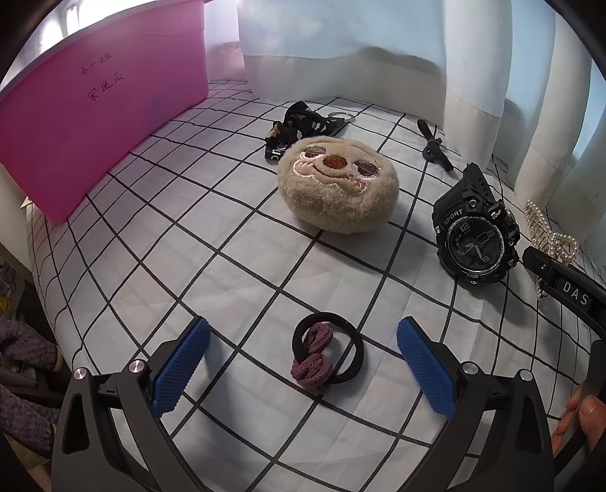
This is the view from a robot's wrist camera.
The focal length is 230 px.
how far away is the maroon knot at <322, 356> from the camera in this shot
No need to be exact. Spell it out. ten centimetres
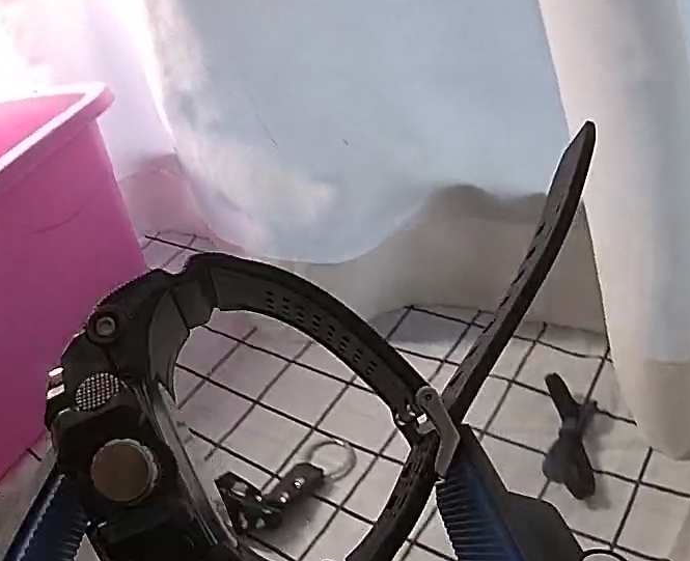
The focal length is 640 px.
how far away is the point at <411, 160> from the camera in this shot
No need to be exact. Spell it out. thirty-eight centimetres
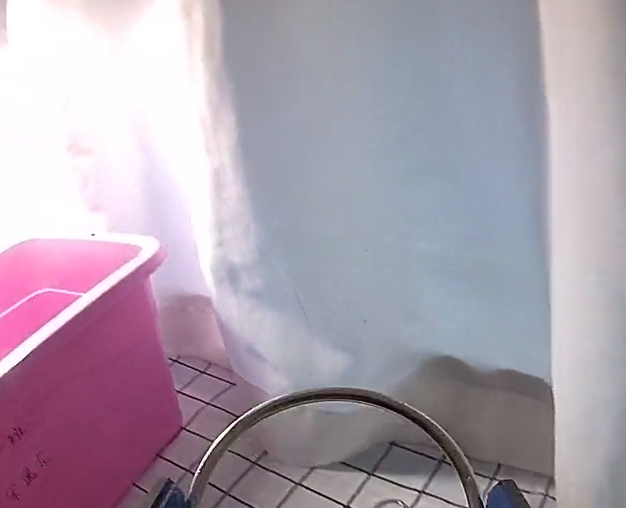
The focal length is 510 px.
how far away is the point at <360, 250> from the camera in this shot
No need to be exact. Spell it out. thirty-four centimetres
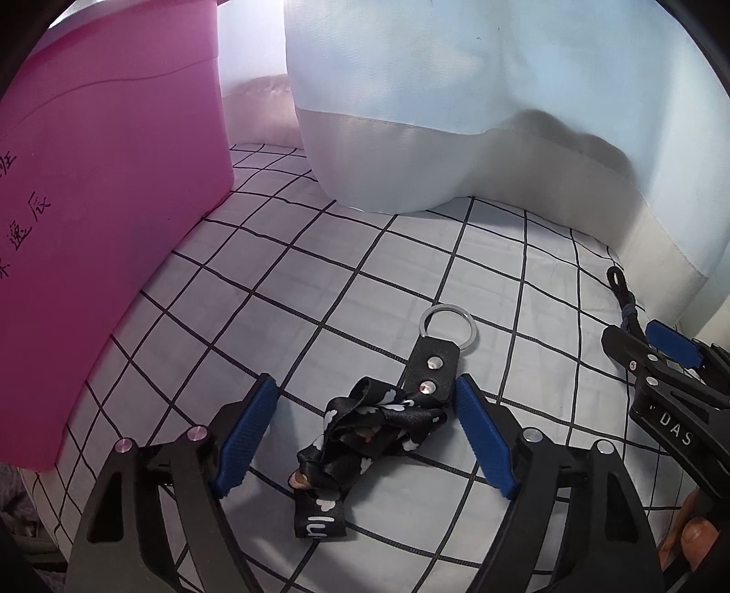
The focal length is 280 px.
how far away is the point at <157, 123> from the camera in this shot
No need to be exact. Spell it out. ten centimetres
